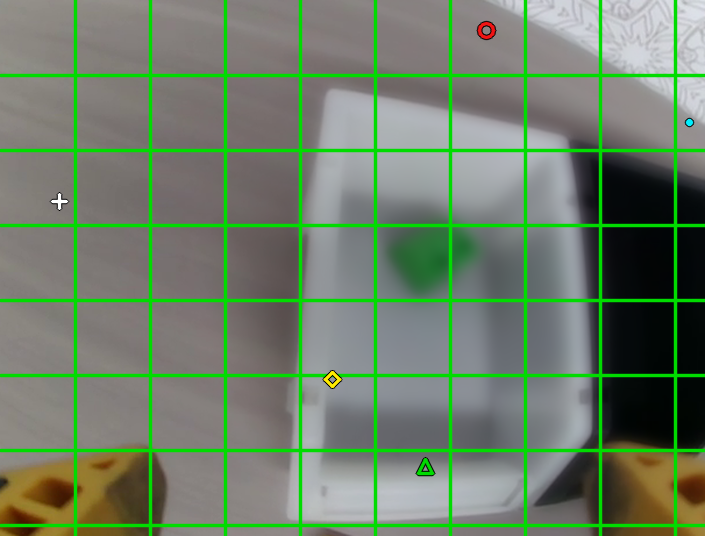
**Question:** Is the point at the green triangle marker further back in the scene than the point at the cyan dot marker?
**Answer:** no

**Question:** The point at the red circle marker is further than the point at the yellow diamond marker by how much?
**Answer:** The point at the red circle marker is farther by 9.5 cm.

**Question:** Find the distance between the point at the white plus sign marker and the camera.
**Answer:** 23.6 cm or so.

